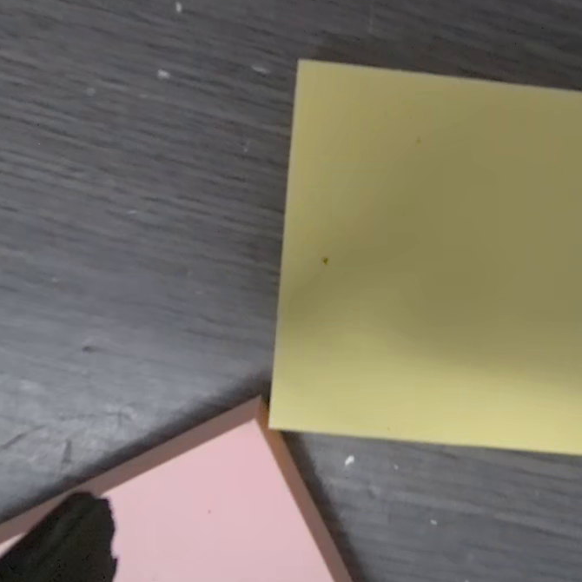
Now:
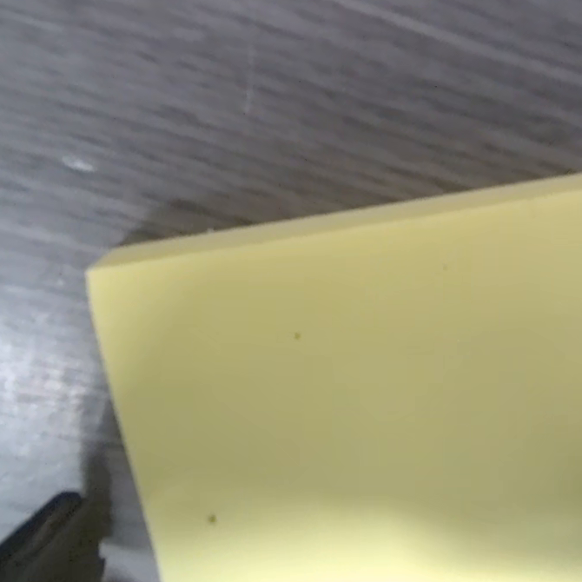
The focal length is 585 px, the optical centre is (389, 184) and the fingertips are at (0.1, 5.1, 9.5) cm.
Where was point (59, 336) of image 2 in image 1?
[239, 188]
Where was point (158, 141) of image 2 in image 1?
[312, 52]
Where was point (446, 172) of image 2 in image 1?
[501, 72]
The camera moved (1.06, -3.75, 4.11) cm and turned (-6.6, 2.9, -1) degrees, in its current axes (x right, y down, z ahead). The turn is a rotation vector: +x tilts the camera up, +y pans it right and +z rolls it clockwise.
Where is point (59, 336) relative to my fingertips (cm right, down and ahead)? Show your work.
In image 1: (239, 188)
Lens distortion: small
Corrected for the turn = (239, 188) rotated by (6.6, -2.9, 1) degrees = (206, 117)
Shift in y = 117 - 336 = -219 px
Pixels from centre = 117 - 184 = -67 px
Depth = (focal length * move down - pixels from centre * move ahead) / shift = (585 * (-3.75) - (-67) * 4.11) / (-219) = (-2193.75 - (-275.37)) / (-219) = -1918.38 / (-219) = 8.8 cm
Right of the camera ≈ -4.9 cm
Down from the camera ≈ 2.1 cm
Offset = (right, down, depth) - fingertips = (-4.9, 2.1, 8.8) - (0.1, 5.1, 9.5) = (-5.0, -3.0, -0.7) cm
Between the fingers? no
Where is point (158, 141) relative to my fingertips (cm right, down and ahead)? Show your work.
In image 1: (312, 52)
Lens distortion: small
Corrected for the turn = (312, 52) rotated by (6.6, -2.9, 1) degrees = (281, -24)
Shift in y = -24 - 141 = -165 px
Pixels from centre = -24 - 184 = -208 px
Depth = (focal length * move down - pixels from centre * move ahead) / shift = (585 * (-3.75) - (-208) * 4.11) / (-165) = (-2193.75 - (-854.88)) / (-165) = -1338.87 / (-165) = 8.1 cm
Right of the camera = (x - centre x) * depth / focal length = (158 - 389) * 8.1 / 585 = -3.2 cm
Down from the camera = (y - centre y) * depth / focal length = (141 - 184) * 8.1 / 585 = -0.6 cm
Offset = (right, down, depth) - fingertips = (-3.2, -0.6, 8.1) - (0.1, 5.1, 9.5) = (-3.3, -5.7, -1.4) cm
Between the fingers? no
